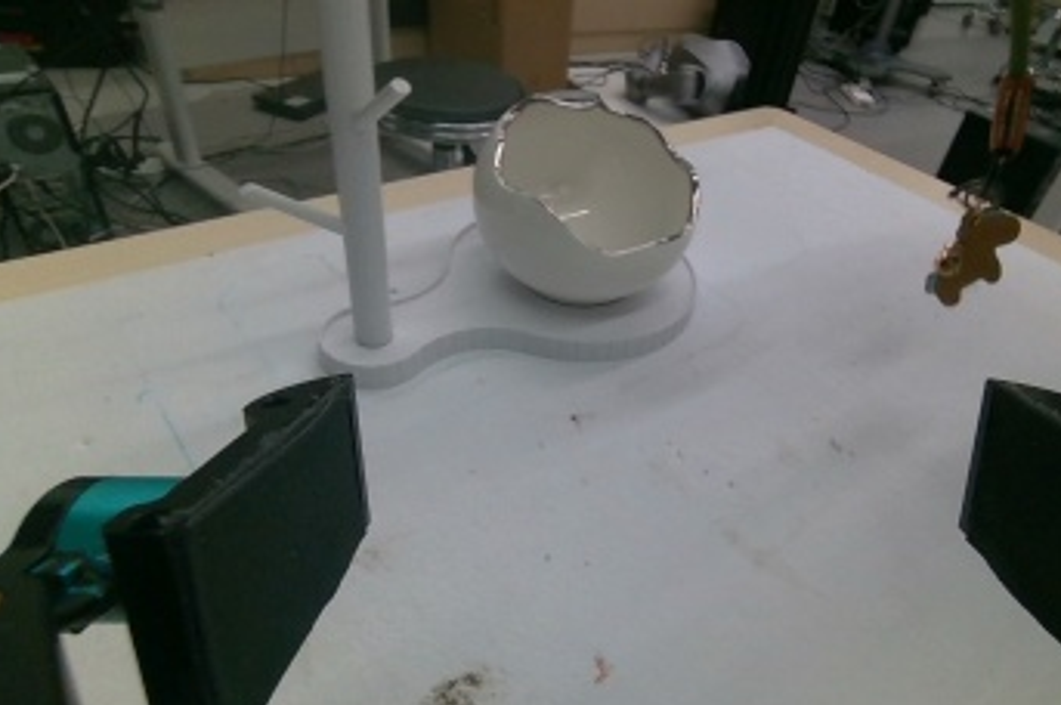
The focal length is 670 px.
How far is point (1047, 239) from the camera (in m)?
0.65
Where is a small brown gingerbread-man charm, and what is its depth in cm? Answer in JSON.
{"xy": [966, 264], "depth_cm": 35.5}
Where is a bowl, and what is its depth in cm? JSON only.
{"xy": [586, 183], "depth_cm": 44.7}
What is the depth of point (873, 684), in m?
0.27
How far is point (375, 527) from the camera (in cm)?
29.8
